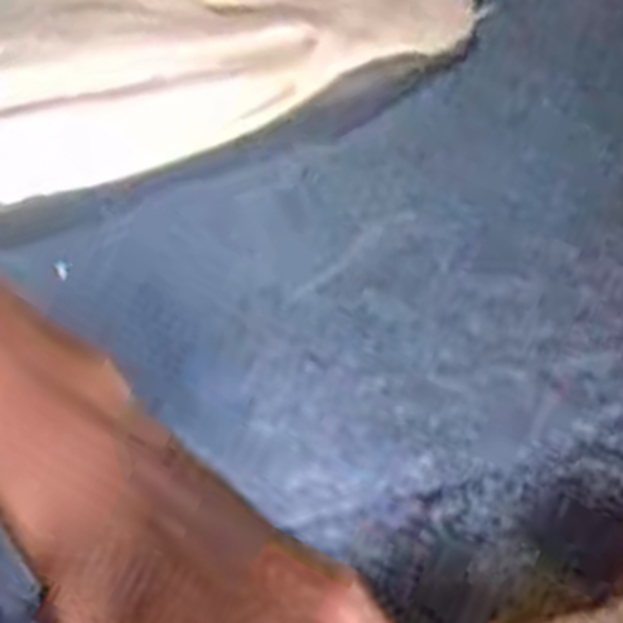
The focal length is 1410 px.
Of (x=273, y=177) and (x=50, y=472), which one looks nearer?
(x=50, y=472)

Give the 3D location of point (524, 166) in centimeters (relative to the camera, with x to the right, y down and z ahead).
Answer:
(8.6, -5.9, 57.6)

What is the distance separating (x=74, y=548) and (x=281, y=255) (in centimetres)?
19.8

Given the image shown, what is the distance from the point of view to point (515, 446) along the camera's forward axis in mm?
523

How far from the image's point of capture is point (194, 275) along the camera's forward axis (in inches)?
21.14

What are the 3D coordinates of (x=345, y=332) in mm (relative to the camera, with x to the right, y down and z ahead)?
(13, 8, 537)

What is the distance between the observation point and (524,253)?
561 mm

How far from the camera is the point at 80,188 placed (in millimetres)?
549

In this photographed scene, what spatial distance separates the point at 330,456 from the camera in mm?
515

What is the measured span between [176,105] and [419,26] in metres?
0.107

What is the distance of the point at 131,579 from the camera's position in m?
0.370

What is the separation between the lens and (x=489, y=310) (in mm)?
548

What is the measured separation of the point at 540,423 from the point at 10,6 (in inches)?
10.27

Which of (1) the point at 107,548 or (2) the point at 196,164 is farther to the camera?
(2) the point at 196,164

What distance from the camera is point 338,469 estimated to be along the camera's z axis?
0.514m

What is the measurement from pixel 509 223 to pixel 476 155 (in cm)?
3.2

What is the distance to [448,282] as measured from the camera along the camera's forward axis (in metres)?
0.551

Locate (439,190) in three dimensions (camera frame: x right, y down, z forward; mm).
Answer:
(51, -48, 569)

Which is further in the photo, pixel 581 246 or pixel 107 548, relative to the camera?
pixel 581 246

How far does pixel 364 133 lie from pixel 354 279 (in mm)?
65
